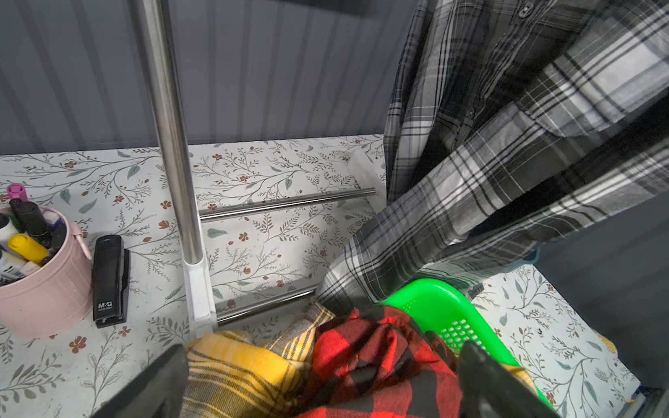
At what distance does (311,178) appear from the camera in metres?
0.595

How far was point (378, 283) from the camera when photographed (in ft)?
1.133

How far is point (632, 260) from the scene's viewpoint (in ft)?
1.788

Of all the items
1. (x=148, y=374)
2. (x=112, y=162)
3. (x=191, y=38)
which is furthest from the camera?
(x=112, y=162)

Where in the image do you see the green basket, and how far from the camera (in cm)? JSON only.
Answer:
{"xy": [449, 312], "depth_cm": 39.7}

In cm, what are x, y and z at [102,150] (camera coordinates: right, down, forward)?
(-43.4, -10.2, 48.3)

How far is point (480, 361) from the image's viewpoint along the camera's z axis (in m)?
0.086

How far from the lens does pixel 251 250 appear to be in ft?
1.461

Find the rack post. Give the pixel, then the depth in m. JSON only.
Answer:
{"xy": [172, 105], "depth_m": 0.194}

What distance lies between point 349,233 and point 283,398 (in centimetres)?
31.7

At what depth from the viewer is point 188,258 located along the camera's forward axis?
334 millimetres

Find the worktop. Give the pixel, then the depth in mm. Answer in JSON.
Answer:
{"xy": [268, 244], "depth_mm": 462}

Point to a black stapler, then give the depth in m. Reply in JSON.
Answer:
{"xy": [110, 279], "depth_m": 0.321}

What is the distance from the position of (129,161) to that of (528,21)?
600mm

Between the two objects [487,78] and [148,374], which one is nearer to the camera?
[148,374]

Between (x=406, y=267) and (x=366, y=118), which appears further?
(x=366, y=118)

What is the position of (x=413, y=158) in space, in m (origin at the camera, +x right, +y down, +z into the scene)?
(0.107, -0.065, 0.375)

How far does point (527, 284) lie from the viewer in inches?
23.35

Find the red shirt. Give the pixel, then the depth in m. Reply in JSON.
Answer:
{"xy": [374, 371], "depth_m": 0.246}

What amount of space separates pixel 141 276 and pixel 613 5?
53.8 cm

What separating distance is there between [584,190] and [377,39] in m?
0.507

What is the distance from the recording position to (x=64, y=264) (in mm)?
268

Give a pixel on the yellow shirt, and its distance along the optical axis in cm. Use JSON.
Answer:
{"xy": [235, 375], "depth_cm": 24.0}
